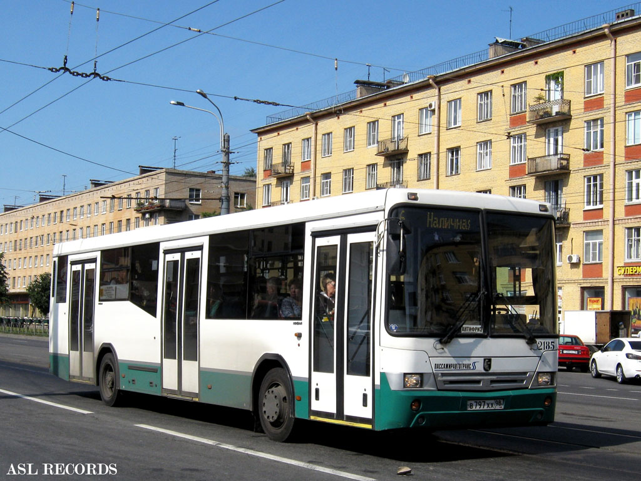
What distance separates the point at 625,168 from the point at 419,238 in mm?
34725

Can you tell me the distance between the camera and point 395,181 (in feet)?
170

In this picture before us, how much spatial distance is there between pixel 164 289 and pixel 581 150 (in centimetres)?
3362

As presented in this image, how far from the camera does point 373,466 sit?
8.51m

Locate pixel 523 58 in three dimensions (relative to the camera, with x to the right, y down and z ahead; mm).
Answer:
(11148, -9980, 44844)

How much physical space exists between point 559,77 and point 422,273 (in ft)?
124

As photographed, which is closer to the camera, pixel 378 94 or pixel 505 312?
pixel 505 312

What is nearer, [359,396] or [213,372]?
[359,396]

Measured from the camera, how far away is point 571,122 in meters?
42.9

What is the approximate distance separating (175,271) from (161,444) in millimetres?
3764

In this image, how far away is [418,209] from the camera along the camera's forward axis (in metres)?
8.81

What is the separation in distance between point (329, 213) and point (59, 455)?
13.3 ft

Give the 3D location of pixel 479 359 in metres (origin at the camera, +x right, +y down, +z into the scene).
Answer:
(1.71, 1.27, 8.75)

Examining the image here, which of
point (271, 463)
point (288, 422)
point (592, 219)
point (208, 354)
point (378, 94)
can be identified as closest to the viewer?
point (271, 463)

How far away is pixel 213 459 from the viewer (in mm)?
8812

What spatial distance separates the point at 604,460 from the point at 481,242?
9.12 ft

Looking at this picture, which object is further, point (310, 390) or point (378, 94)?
point (378, 94)

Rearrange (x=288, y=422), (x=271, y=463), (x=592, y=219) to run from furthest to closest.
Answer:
(x=592, y=219), (x=288, y=422), (x=271, y=463)

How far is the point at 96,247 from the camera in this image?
621 inches

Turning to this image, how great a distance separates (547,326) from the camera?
30.6 ft

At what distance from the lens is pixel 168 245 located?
13258mm

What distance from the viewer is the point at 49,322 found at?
58.4 ft

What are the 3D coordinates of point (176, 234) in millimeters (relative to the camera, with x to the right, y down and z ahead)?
(-2308, -95, 13070)
